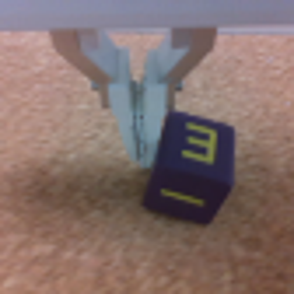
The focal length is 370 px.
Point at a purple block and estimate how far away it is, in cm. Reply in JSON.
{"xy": [194, 173], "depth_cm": 15.2}
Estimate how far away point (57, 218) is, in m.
0.180
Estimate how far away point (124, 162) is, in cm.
20.6
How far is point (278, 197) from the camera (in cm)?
19.0
